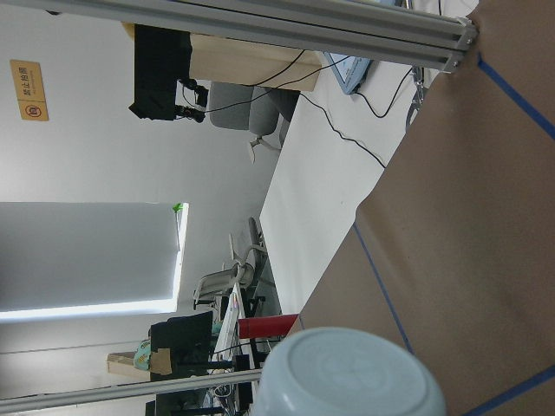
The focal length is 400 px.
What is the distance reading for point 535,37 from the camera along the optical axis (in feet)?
1.499

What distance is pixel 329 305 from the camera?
3.119 ft

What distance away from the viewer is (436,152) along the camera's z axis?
0.610 m

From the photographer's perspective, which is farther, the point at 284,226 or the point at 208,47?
the point at 284,226

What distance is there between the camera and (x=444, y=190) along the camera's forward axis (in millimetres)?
594

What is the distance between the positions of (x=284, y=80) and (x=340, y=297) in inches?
27.17

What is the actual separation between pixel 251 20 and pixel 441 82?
0.311 metres

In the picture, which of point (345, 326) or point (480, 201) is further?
point (345, 326)

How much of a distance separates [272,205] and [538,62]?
49.69 inches

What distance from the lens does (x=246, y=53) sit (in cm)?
118.3

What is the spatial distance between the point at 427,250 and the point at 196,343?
1.810 m

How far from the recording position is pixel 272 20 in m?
0.455

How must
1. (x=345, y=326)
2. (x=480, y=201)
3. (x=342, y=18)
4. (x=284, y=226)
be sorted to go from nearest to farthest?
(x=342, y=18) → (x=480, y=201) → (x=345, y=326) → (x=284, y=226)

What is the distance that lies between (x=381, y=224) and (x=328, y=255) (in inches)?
17.99

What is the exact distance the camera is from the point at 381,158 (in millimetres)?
931

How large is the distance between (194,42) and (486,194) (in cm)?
90.7

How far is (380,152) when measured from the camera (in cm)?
93.5

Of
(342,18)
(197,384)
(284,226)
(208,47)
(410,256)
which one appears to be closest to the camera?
(342,18)

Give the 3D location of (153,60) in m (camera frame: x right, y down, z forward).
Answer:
(-0.344, -0.405, 1.106)

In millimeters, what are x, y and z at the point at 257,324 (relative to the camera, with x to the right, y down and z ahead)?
(-69, 382, 1297)

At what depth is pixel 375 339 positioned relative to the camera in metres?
0.177

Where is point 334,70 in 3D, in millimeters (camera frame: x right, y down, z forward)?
(152, -371, 1092)

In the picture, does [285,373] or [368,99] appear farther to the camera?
[368,99]
